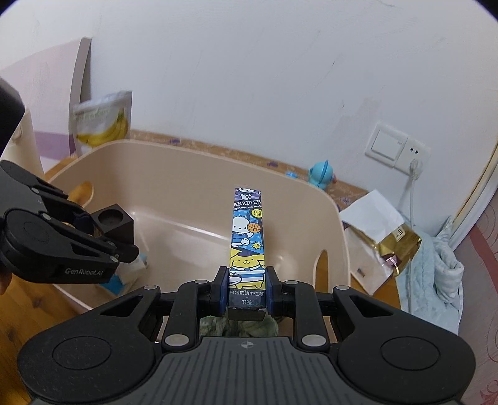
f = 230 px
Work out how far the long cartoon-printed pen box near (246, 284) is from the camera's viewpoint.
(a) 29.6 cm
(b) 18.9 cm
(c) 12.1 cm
(c)
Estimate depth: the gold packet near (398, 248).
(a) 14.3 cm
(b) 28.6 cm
(b)
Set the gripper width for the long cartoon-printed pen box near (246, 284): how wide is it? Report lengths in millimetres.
20 mm
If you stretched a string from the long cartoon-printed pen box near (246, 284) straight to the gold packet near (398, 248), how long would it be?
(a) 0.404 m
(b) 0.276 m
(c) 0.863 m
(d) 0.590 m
(b)
